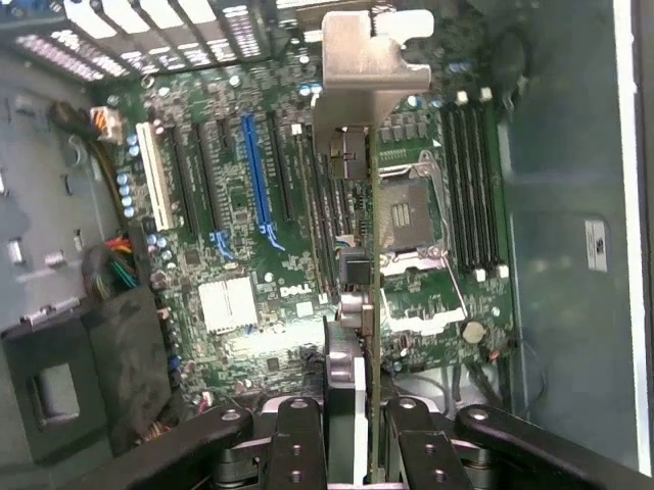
* **proximity winner the green motherboard at column 234, row 255 vs the gpu at column 353, row 153:** gpu
* **estimated depth of pixel column 450, row 128 (centimetres):** 33.5
* **pixel column 366, row 320 distance to camera (centimetres):** 13.0
* **measured distance the processor socket at column 409, row 214 to the green motherboard at column 234, row 255 (centimetres):** 15.3
* **measured depth of the processor socket at column 409, row 214 (centimetres):** 34.4
* **camera-to-pixel column 46, row 112 distance (centimetres):** 26.4
